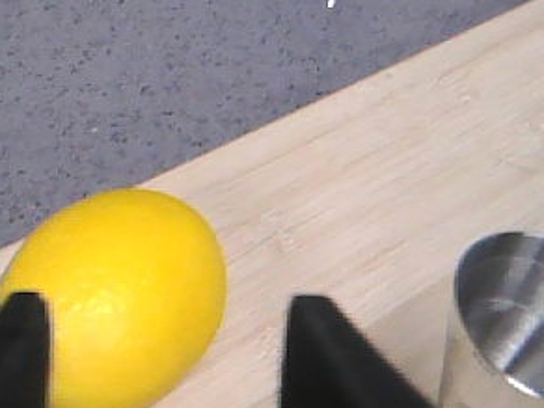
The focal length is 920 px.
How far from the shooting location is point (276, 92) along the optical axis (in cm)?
45.1

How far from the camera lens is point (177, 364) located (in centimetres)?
28.7

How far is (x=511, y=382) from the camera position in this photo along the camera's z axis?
0.732 feet

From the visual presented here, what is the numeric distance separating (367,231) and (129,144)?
0.367 feet

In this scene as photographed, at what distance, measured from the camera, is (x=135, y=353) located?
274 millimetres

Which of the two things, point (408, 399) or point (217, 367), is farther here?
point (217, 367)

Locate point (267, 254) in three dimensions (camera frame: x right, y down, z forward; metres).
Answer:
(-0.002, 0.020, 0.371)

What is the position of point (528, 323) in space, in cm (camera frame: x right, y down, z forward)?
(6.8, 3.1, 26.3)

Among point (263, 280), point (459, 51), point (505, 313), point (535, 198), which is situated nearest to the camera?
point (505, 313)

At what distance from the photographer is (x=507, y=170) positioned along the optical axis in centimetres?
42.7

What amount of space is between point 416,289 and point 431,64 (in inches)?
5.21

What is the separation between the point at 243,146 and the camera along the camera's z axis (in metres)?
0.400

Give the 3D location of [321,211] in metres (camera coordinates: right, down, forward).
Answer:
(0.020, 0.003, 0.389)

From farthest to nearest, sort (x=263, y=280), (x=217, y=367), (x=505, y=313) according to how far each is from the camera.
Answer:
(x=263, y=280) > (x=217, y=367) > (x=505, y=313)

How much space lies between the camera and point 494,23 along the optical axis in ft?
1.602

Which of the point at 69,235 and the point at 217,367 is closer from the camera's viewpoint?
the point at 69,235

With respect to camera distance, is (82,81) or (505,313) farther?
(82,81)

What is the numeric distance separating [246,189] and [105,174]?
64mm

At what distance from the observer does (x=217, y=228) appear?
0.372 meters

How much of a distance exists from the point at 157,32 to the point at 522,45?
0.612 ft

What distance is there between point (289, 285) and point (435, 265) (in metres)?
0.063

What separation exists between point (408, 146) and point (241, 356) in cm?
13.6

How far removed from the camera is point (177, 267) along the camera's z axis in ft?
0.936
